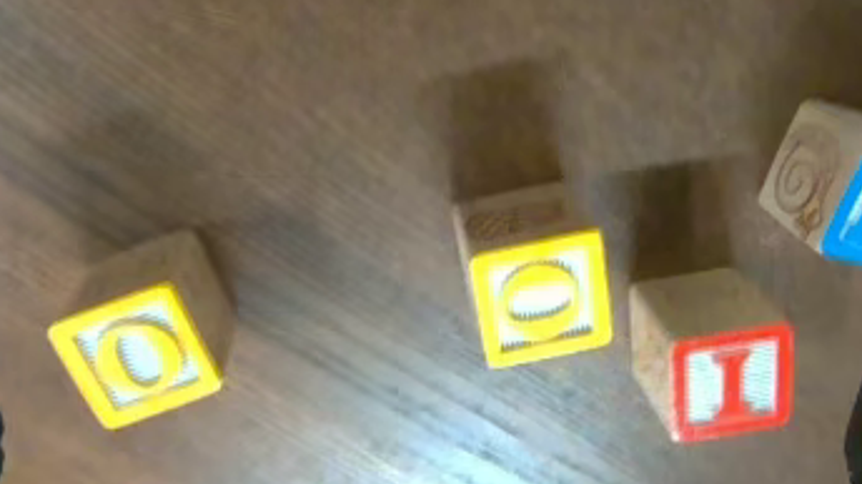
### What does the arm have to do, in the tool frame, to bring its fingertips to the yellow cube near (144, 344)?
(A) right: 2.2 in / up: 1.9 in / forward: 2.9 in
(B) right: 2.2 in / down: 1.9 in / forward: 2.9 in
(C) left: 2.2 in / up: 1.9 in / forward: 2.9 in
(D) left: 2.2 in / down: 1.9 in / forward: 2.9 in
D

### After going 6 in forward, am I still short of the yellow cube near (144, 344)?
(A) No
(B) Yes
A

